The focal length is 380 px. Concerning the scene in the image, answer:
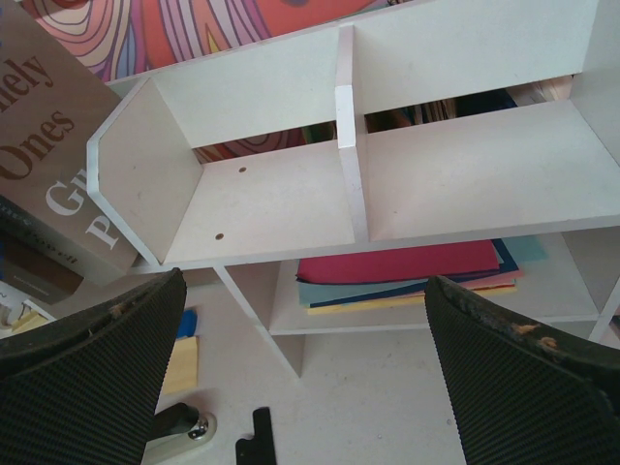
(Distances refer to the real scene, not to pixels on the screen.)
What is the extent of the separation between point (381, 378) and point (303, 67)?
0.363 m

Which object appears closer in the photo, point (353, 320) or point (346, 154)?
point (346, 154)

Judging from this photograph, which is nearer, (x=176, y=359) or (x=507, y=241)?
(x=507, y=241)

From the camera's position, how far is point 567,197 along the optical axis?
27.1cm

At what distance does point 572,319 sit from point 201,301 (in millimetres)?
509

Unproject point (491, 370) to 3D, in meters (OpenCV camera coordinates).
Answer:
(0.046, 0.034, 0.097)

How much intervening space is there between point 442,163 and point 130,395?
29.9 centimetres

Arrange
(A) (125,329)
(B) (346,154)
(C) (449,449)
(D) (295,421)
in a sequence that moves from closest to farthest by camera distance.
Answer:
(A) (125,329), (B) (346,154), (C) (449,449), (D) (295,421)

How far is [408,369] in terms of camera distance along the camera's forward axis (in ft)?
1.543

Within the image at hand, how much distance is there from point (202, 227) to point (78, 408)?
28.5cm

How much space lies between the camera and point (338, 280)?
418 mm

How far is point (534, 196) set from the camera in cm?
28.0

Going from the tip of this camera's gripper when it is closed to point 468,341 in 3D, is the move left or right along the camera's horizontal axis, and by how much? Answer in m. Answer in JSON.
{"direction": "right", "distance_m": 0.048}

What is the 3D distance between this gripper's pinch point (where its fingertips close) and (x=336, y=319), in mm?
265

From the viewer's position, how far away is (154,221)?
1.101 feet

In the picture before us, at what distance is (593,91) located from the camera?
30.2 cm

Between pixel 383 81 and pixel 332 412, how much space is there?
0.369 meters

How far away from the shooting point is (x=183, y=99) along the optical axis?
1.202ft

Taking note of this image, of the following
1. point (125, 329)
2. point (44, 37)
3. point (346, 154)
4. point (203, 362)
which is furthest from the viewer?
point (203, 362)

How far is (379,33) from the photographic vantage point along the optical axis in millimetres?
305

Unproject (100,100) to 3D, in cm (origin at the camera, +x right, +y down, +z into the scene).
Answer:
(-19.2, -12.6, 35.0)

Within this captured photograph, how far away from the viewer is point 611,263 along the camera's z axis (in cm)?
30.7

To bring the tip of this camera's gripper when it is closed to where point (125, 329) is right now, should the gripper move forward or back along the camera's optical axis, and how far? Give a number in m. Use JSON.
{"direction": "back", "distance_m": 0.048}

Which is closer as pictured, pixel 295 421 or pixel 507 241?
pixel 507 241

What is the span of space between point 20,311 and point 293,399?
591 millimetres

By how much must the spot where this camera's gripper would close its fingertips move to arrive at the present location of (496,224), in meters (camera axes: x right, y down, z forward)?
(0.135, -0.026, 0.123)

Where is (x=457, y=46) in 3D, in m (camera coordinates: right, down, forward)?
(0.121, -0.154, 0.309)
